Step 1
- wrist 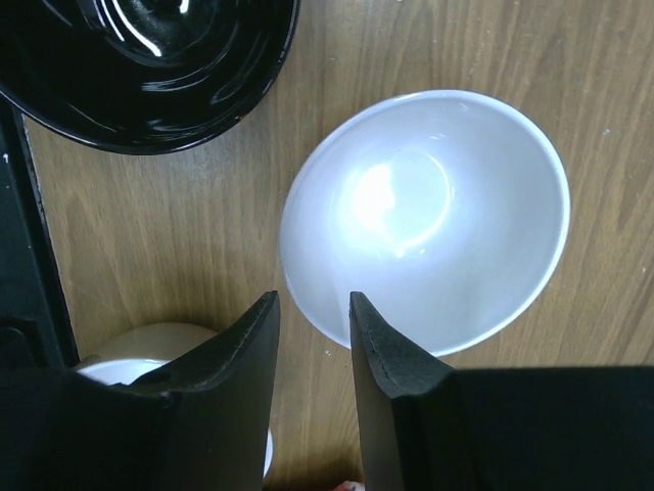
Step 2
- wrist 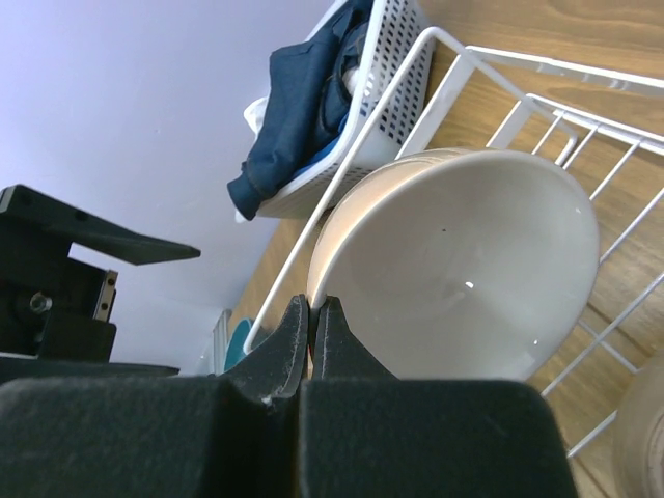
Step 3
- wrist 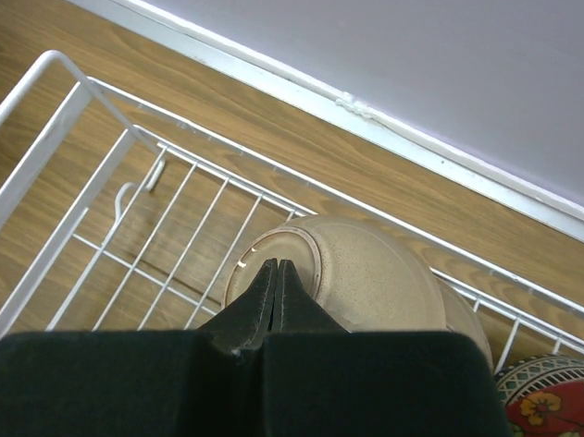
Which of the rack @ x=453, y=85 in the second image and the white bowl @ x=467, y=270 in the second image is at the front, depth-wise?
white bowl

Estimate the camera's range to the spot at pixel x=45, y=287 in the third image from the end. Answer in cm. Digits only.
22.7

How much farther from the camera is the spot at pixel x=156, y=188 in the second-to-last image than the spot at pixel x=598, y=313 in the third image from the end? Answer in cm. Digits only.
48.0

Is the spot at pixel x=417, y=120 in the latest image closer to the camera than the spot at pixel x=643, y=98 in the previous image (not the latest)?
no

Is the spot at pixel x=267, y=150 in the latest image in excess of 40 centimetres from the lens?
no

